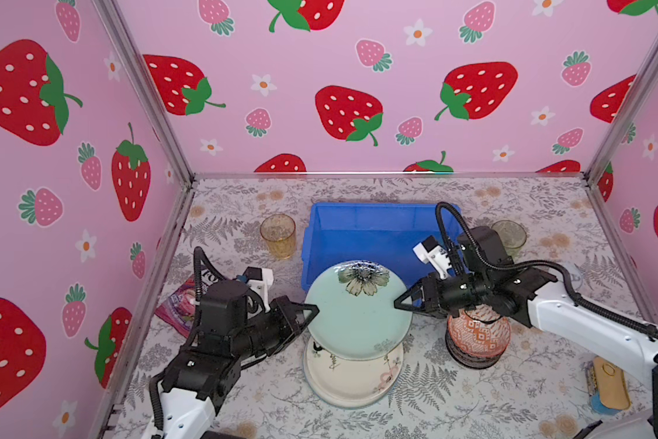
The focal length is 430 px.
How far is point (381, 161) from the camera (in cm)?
124.4
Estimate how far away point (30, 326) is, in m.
0.703
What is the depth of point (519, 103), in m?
1.097
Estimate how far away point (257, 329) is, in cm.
66.8
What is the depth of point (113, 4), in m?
0.874
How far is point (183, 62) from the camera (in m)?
1.002
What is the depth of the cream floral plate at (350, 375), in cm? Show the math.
Edge pixels: (302, 371), (399, 379)
True size ≈ 19.4 cm
Apparent size = sqrt((399 - 302)^2 + (379 - 371)^2) = 97 px
Depth = focal length * true size / apparent size = 430 * 19.4 / 97 = 86.0 cm
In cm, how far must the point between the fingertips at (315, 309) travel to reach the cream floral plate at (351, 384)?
18.1
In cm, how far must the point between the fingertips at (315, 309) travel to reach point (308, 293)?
3.4
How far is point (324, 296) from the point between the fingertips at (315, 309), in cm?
3.6
